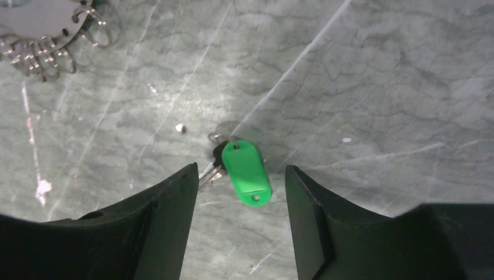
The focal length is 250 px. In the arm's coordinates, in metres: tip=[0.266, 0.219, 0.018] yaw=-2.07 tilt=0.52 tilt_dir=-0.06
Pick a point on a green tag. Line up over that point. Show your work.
Green tag: pixel (240, 157)
Spot straight below the gripper: (244, 166)
Gap right in the picture ≈ -0.002 m
Gap up in the picture ≈ 0.006 m
Picture right, in the arm's axes = (cos(yaw), sin(yaw)) = (cos(-2.07), sin(-2.07)) = (-0.479, -0.878)
Picture up, in the arm's axes = (-sin(yaw), cos(yaw)) = (0.878, -0.479)
Move = gap right × picture right + gap up × picture up = -0.002 × (-0.479, -0.878) + 0.006 × (0.878, -0.479) = (0.006, -0.001) m
Target = tip + move = (0.266, 0.219) + (0.006, -0.001) = (0.272, 0.218) m
Distance to move = √(0.006² + (-0.001)²) = 0.006 m
Lined up before the move (within 0.02 m)? 0.006 < 0.02, so yes
